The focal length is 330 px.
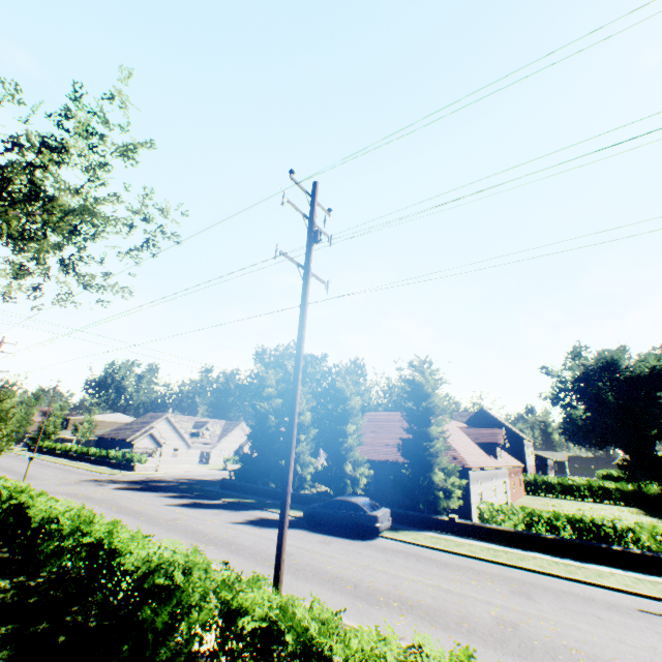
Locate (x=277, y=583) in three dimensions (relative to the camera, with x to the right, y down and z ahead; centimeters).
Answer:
(-112, 530, 694)

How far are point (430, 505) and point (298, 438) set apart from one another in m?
12.0

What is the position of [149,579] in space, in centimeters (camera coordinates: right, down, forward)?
(-373, 511, 679)

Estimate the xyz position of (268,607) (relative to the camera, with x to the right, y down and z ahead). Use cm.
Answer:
(-98, 435, 521)

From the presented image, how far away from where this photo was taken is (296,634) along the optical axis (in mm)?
4871

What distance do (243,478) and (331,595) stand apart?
2073 centimetres

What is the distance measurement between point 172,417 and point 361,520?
44765 mm

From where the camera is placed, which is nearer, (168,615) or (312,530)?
(168,615)

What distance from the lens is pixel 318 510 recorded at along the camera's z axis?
18.2m

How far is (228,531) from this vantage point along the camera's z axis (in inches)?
636

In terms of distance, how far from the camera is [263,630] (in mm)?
4973

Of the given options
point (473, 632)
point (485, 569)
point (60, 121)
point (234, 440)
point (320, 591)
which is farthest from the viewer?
point (234, 440)

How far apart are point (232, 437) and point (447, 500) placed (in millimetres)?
49373

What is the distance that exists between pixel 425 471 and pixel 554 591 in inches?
391

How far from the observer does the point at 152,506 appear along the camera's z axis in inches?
814

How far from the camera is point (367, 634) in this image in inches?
181

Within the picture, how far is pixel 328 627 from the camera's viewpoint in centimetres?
476

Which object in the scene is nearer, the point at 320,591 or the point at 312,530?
the point at 320,591

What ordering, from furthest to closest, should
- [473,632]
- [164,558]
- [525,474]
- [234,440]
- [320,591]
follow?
[234,440], [525,474], [320,591], [473,632], [164,558]

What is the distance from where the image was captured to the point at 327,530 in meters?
17.6

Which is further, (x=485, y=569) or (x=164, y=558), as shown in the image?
(x=485, y=569)

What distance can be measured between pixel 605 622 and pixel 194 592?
11320 millimetres

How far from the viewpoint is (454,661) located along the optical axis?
14.2 feet
